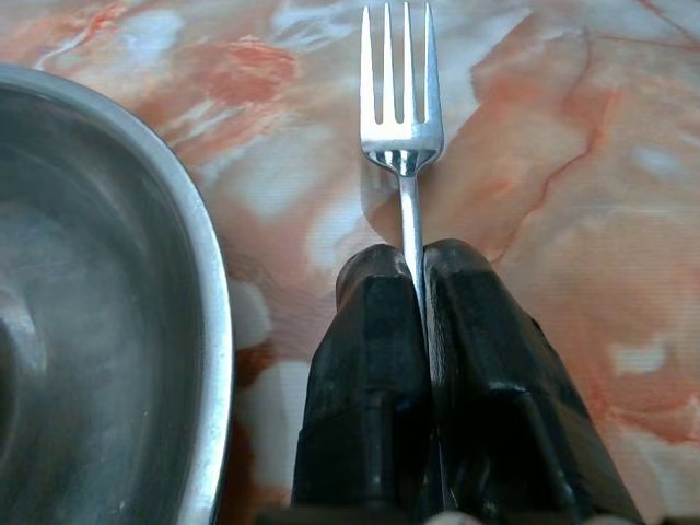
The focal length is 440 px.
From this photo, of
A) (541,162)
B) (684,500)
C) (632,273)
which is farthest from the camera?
(541,162)

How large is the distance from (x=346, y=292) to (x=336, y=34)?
126 millimetres

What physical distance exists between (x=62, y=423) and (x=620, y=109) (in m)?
0.18

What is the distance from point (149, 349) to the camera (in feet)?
0.33

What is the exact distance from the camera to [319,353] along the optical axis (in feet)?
0.26

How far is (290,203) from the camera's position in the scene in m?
0.13

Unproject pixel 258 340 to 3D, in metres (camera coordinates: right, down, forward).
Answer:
(-0.021, 0.019, 0.105)

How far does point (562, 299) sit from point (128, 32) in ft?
0.64

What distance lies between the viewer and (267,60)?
6.61 inches

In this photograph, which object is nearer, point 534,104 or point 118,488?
point 118,488

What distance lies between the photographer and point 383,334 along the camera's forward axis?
0.07 meters

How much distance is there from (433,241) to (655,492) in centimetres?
7.1

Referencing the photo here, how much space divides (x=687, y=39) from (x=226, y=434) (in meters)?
0.21

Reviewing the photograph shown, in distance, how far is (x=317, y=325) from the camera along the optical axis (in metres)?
0.11

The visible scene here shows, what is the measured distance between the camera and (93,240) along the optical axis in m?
0.11

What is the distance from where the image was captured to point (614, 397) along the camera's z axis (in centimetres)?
9.6

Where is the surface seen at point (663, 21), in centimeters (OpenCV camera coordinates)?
(12.6, -9.6, 17.5)

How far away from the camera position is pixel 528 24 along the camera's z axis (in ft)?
0.57

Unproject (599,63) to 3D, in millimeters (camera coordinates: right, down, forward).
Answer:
(92, -72, 160)

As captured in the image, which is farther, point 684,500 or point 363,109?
point 363,109

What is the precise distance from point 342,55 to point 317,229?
83 millimetres

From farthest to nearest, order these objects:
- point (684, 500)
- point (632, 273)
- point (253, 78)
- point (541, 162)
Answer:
1. point (253, 78)
2. point (541, 162)
3. point (632, 273)
4. point (684, 500)

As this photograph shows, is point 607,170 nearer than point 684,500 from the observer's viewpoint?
No
